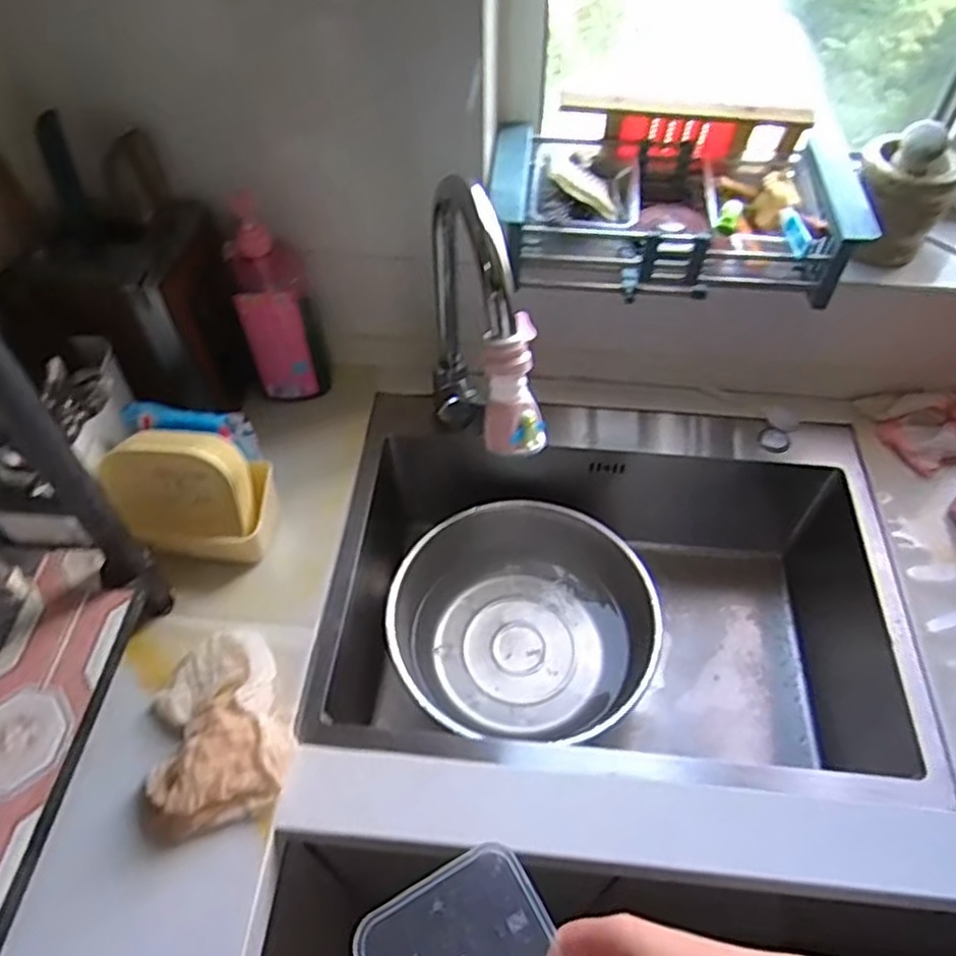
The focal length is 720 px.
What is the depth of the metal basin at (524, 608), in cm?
91.1
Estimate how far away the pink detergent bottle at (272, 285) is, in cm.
84.4
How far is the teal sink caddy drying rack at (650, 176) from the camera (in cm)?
80.9
